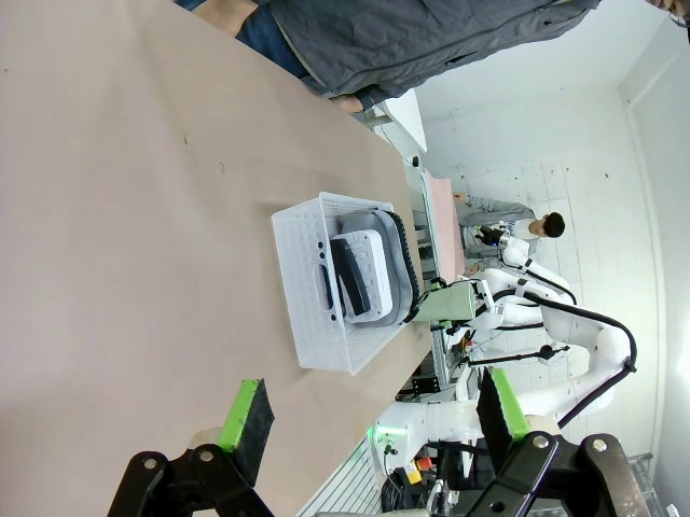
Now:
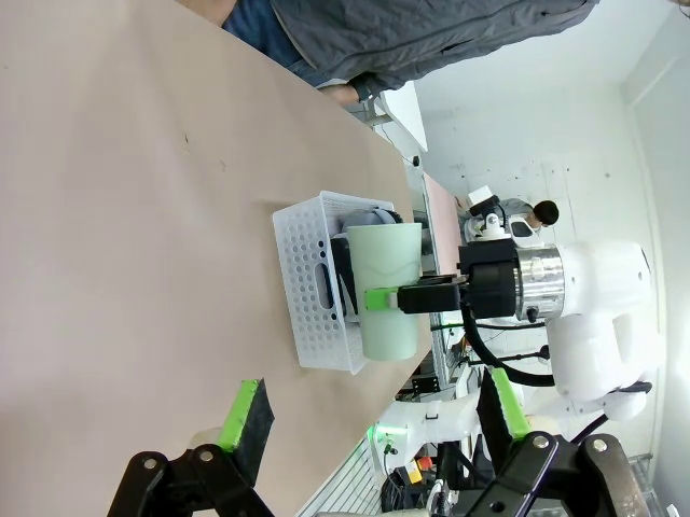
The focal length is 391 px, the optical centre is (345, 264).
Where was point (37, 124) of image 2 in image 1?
[38, 127]
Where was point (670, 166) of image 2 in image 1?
[669, 166]
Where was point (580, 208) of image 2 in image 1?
[580, 208]
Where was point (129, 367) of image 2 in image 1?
[130, 368]
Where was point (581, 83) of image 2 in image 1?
[580, 83]
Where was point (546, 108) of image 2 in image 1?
[545, 108]
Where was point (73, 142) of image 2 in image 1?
[74, 145]
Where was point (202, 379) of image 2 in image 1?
[202, 380]
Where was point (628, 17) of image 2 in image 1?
[626, 17]
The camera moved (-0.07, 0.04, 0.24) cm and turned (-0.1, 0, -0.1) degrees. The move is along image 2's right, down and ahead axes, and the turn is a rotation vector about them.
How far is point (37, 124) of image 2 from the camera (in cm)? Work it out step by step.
Same point in image 1: (38, 127)
Lens distortion: too large to triangulate
Depth ≈ 19.8 cm
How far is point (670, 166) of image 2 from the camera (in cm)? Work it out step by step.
Same point in image 1: (669, 166)
Lens distortion: too large to triangulate
Depth ≈ 233.0 cm
